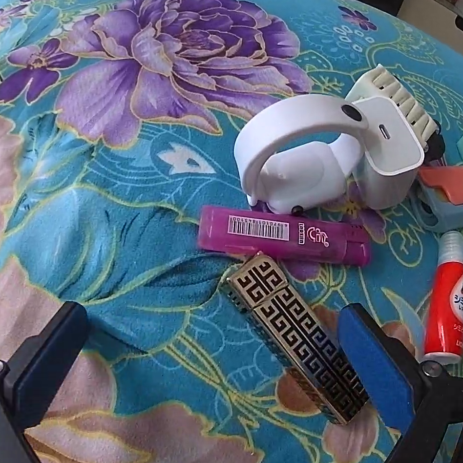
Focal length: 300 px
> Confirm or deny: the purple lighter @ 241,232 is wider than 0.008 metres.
yes
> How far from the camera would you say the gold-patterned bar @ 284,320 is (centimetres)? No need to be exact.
11
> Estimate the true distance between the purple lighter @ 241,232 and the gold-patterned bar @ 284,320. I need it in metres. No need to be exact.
0.04
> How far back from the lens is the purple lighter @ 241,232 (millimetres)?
123
